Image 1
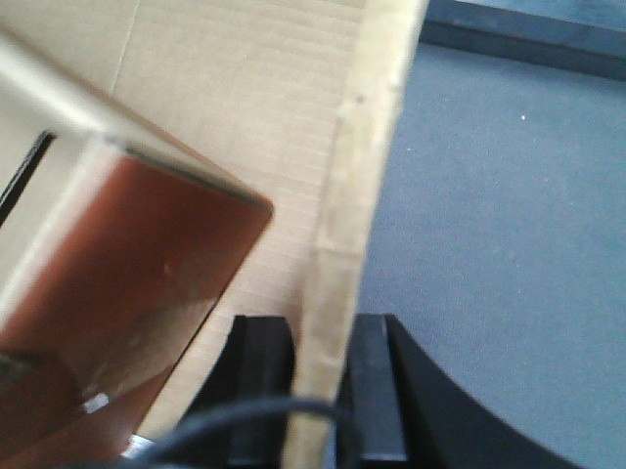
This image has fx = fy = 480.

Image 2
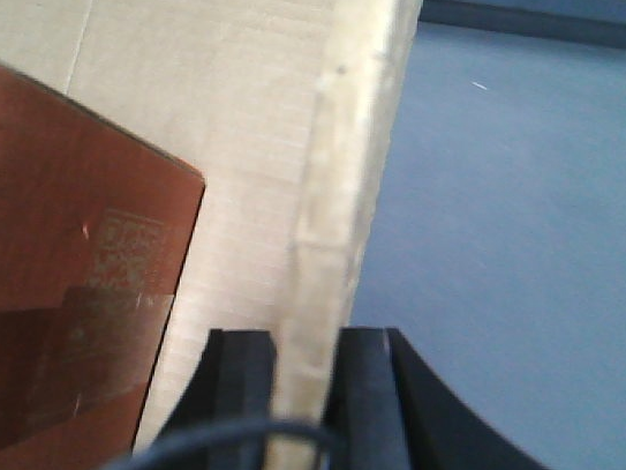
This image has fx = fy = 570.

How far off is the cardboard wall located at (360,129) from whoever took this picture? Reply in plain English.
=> It's about 8.3 centimetres away.
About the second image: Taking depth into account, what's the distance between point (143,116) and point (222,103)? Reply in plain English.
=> Best guess: 3.8 centimetres.
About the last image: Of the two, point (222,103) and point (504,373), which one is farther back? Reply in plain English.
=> The more distant is point (504,373).
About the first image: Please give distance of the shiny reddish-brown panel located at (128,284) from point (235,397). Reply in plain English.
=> They're about 6.3 centimetres apart.
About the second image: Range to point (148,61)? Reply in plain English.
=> Roughly 27.0 centimetres from the viewpoint.
